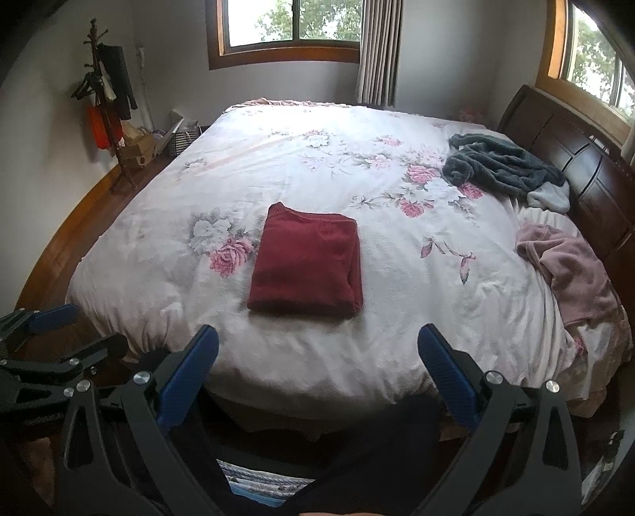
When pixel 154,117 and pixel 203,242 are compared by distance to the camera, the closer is pixel 203,242.
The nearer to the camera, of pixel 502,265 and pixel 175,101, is pixel 502,265.
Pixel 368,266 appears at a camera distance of 58 cm.
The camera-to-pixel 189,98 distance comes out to 188 cm.
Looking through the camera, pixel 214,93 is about 185 cm away.
